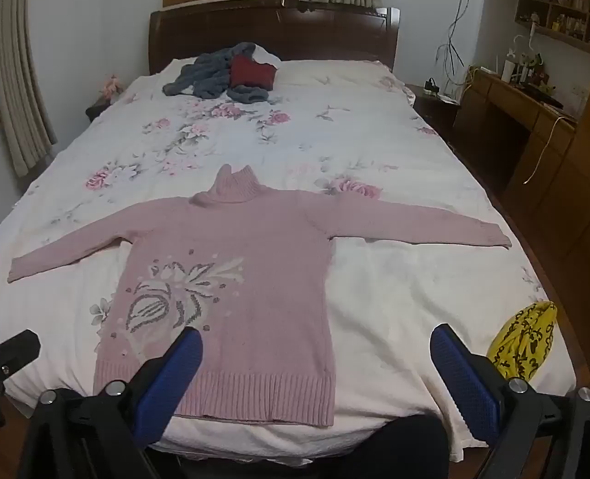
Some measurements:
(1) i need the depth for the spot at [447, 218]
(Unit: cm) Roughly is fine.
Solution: Depth: 63 cm.
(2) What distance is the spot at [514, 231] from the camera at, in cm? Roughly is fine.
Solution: It's about 142 cm away.
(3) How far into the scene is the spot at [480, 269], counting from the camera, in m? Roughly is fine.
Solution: It's roughly 0.52 m from the lens.
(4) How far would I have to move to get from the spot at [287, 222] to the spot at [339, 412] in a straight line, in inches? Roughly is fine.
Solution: Best guess: 16 in.
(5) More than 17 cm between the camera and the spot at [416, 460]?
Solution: yes
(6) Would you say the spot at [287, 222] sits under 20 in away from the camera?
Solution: no
